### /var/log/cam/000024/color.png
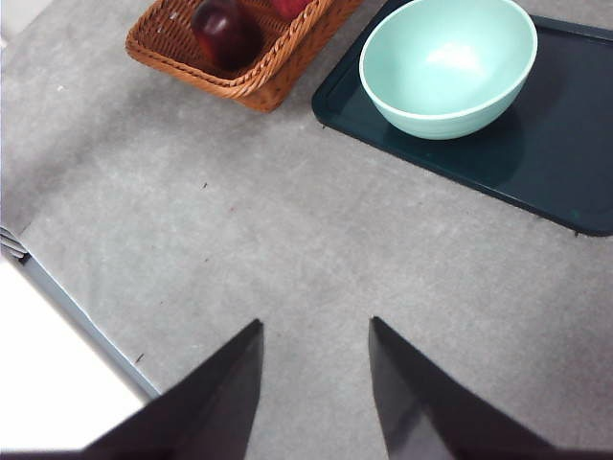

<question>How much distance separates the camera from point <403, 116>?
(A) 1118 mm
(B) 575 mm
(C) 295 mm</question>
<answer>C</answer>
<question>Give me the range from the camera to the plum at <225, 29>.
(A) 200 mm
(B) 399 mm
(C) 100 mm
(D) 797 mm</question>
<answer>B</answer>
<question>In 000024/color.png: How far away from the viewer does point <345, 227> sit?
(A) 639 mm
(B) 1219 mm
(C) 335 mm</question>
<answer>C</answer>
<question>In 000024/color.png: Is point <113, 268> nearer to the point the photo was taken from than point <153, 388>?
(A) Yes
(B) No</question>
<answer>B</answer>
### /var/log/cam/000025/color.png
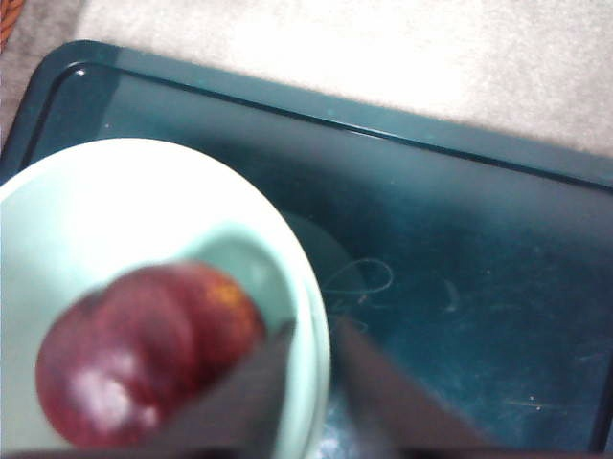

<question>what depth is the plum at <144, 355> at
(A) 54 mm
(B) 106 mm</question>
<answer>B</answer>
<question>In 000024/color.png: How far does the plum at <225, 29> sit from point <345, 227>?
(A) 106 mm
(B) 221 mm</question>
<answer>B</answer>
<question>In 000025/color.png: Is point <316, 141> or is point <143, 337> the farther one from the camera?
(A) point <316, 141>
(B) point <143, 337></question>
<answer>A</answer>
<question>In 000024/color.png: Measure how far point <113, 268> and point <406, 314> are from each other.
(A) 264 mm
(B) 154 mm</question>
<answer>A</answer>
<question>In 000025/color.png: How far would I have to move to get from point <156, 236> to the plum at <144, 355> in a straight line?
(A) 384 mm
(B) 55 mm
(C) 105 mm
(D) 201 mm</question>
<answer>B</answer>
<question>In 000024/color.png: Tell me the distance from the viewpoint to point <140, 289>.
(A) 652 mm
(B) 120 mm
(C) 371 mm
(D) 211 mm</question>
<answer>C</answer>
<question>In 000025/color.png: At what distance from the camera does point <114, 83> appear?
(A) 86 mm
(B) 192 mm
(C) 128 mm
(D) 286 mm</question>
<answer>B</answer>
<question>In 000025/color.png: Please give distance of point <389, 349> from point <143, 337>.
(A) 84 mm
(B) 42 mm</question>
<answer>A</answer>
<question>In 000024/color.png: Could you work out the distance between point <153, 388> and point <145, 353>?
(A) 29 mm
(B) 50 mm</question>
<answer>A</answer>
